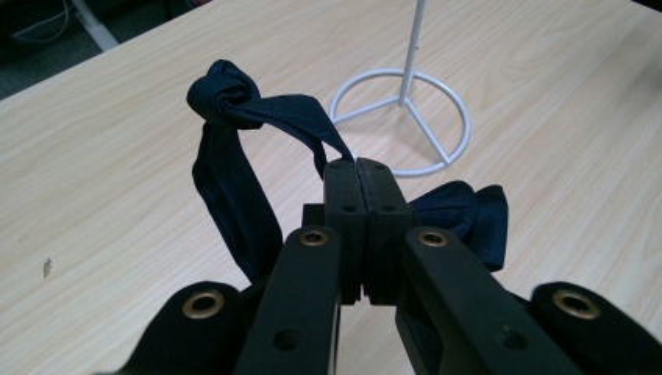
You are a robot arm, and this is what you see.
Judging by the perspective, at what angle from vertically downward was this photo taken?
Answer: ~31 degrees.
